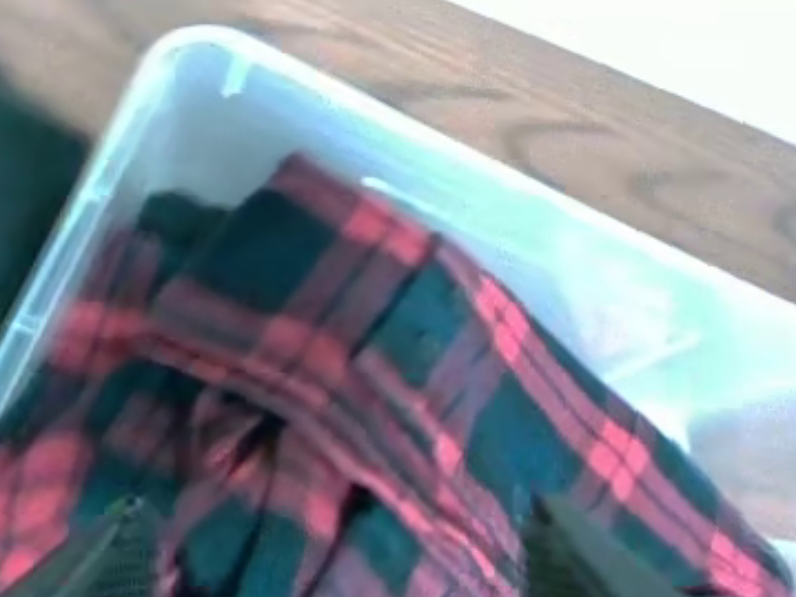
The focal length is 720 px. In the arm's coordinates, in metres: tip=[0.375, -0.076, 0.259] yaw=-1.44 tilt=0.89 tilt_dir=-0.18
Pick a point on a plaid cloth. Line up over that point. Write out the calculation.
Plaid cloth: at (382, 387)
Spot straight below the gripper: (113, 548)
Error right in the image ≈ 0.066 m
Error up in the image ≈ 0.050 m
Image right, in the arm's axes = (cos(yaw), sin(yaw)) = (cos(-1.44), sin(-1.44)) = (0.130, -0.991)
Image up, in the arm's axes = (-sin(yaw), cos(yaw)) = (0.991, 0.130)
Move = error right × image right + error up × image up = 0.066 × (0.130, -0.991) + 0.050 × (0.991, 0.130) = (0.058, -0.059) m
Target = tip + move = (0.375, -0.076) + (0.058, -0.059) = (0.433, -0.135) m
Distance to move = √(0.058² + (-0.059)²) = 0.083 m
Lined up before moving (within 0.02 m)? 0.083 ≥ 0.02, so no
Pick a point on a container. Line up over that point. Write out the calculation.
Container: at (207, 56)
Spot straight below the gripper: (113, 548)
Error right in the image ≈ 0.003 m
Error up in the image ≈ 0.176 m
Image right, in the arm's axes = (cos(yaw), sin(yaw)) = (cos(-1.44), sin(-1.44)) = (0.130, -0.991)
Image up, in the arm's axes = (-sin(yaw), cos(yaw)) = (0.991, 0.130)
Move = error right × image right + error up × image up = 0.003 × (0.130, -0.991) + 0.176 × (0.991, 0.130) = (0.175, 0.020) m
Target = tip + move = (0.375, -0.076) + (0.175, 0.020) = (0.550, -0.056) m
Distance to move = √(0.175² + 0.020²) = 0.176 m
Lined up before moving (within 0.02 m)? 0.176 ≥ 0.02, so no
